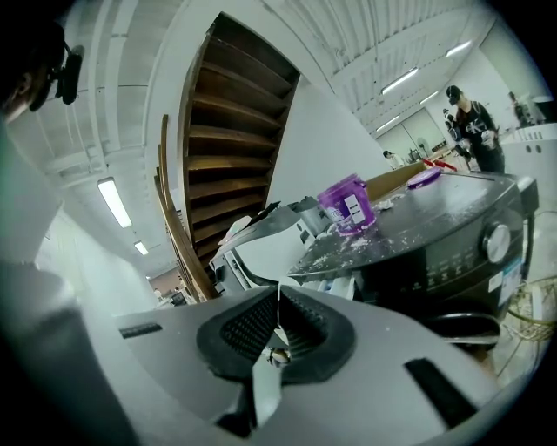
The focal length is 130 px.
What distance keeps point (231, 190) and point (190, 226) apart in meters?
0.607

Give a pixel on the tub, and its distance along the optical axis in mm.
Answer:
(347, 203), 364 mm

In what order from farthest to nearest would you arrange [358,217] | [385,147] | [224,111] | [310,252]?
[385,147] > [224,111] > [310,252] > [358,217]

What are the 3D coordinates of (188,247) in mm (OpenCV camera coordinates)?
(-1030, 320, 1321)

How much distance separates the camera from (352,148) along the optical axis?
1.327m

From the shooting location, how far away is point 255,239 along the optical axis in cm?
63.4

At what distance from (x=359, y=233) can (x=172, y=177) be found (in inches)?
75.22

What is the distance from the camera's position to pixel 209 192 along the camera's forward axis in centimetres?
125.8

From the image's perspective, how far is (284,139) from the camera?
5.468 ft

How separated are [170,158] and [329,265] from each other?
68.71 inches

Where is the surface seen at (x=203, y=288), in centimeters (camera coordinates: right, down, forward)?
(-83.4, 76.8, 125.0)

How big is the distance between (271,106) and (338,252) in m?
1.783

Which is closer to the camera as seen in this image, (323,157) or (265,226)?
(265,226)

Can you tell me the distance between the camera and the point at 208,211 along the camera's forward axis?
4.608ft

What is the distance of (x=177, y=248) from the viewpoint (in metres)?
1.243

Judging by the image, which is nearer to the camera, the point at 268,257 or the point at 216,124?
the point at 268,257

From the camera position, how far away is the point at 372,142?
4.090 feet

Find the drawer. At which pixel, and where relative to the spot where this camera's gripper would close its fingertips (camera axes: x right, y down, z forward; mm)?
[338,285], offset (150, 100, 166)

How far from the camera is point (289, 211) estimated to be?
2.718 feet
